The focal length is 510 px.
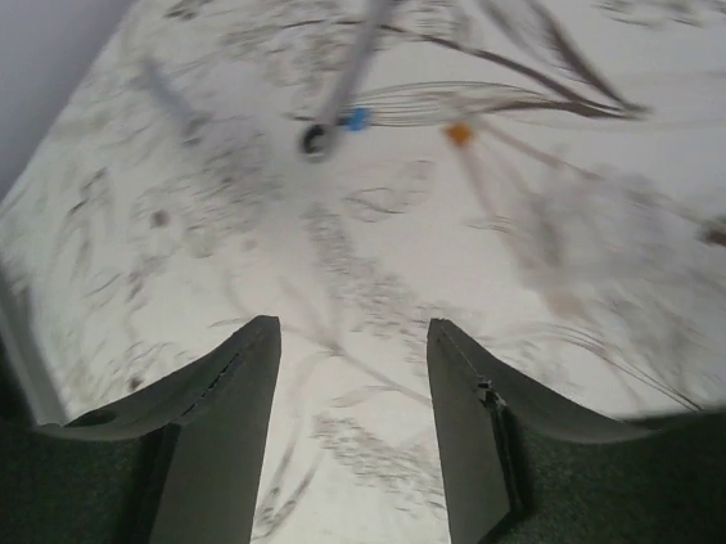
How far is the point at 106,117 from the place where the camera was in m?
0.595

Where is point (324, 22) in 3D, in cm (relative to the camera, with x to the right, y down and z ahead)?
(-3.4, -22.0, 44.2)

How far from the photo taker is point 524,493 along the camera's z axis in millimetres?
66

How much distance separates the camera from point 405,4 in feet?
1.303

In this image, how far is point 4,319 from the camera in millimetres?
565

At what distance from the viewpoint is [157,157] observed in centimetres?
51.0

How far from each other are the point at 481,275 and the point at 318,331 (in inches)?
4.56

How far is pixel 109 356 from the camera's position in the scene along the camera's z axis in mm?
449

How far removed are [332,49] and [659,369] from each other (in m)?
0.344

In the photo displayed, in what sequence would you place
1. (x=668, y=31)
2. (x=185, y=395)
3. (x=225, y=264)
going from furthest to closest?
1. (x=225, y=264)
2. (x=668, y=31)
3. (x=185, y=395)

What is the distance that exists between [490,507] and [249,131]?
0.418 m

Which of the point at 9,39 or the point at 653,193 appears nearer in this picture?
the point at 653,193

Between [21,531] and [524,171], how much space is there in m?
0.300

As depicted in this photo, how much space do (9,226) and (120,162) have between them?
0.722ft

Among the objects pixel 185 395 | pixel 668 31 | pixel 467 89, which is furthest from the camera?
pixel 467 89

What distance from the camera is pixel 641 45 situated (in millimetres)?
289

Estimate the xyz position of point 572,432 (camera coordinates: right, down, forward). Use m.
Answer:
(0.029, 0.022, 0.069)

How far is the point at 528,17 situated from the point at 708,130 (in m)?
0.142

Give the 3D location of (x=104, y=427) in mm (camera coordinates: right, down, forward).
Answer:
(-35, 21, 68)

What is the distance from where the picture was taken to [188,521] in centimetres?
7.3

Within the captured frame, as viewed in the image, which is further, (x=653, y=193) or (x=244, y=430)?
(x=653, y=193)

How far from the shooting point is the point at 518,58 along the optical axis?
0.329m

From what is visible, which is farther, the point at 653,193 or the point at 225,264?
the point at 225,264
